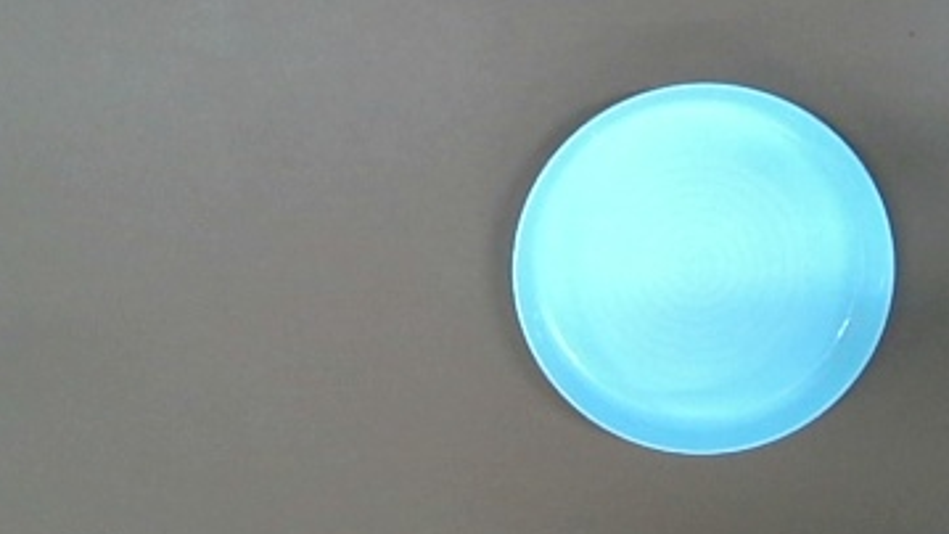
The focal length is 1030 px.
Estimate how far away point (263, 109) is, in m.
0.532
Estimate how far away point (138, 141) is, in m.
0.541
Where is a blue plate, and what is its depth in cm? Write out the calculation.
Pixel: (704, 249)
Edge pixels: (514, 269), (892, 269)
Apparent size = 892 - 514 = 378 px
Physical size ≈ 18.4 cm
Depth = focal length × physical size / apparent size = 1030 × 18.4 / 378 = 50.1 cm
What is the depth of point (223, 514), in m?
0.564
